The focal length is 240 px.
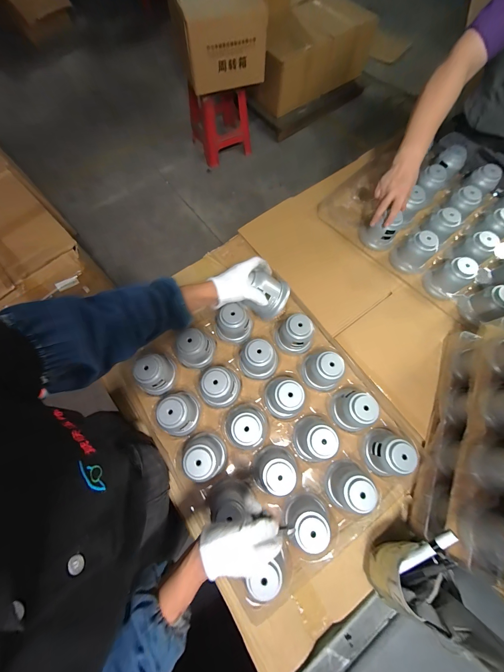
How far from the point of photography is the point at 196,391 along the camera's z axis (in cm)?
54.3

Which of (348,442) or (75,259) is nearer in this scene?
(348,442)

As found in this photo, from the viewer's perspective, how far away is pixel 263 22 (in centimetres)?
119.1

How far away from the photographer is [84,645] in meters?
0.188

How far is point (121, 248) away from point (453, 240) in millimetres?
1757

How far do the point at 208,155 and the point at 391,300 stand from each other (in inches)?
76.91

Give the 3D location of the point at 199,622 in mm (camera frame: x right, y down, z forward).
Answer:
(-213, 1159, 991)

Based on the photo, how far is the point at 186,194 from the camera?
5.729 feet

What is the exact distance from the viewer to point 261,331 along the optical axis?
0.613m

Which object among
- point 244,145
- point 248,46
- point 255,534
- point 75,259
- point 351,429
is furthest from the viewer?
point 244,145

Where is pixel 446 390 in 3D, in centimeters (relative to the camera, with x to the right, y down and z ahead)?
(41.9, 11.8, 52.6)

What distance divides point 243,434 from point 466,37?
35.53 inches

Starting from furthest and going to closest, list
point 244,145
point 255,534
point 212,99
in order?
point 244,145 → point 212,99 → point 255,534

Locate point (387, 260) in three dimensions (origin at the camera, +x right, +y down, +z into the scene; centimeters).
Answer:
(37.2, -20.9, 67.4)

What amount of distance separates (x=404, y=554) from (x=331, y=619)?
196 millimetres

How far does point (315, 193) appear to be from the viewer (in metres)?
0.740

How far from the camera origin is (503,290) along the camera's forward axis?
55.1 centimetres

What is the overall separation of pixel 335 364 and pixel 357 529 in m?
0.313

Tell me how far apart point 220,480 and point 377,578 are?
0.314 m

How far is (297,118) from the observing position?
1.802 m

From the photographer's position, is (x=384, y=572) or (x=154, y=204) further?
(x=154, y=204)

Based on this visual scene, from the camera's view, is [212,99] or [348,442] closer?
[348,442]

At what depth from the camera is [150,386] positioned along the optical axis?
20.17 inches
